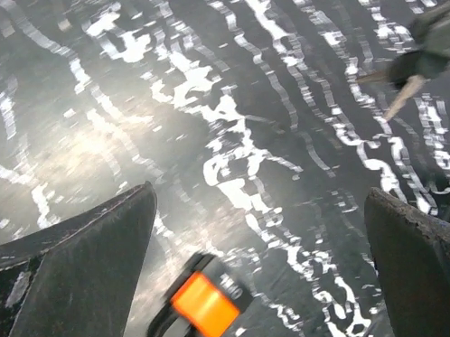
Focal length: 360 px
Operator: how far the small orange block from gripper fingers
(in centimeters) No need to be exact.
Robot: 12
